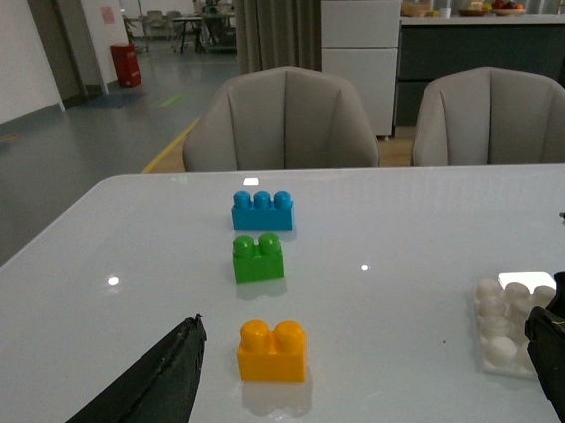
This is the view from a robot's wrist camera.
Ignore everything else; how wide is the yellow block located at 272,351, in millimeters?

64 mm

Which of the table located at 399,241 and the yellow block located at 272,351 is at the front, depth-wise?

The yellow block

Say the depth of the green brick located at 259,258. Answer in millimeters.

512 mm

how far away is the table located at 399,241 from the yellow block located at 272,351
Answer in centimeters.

31.5 cm

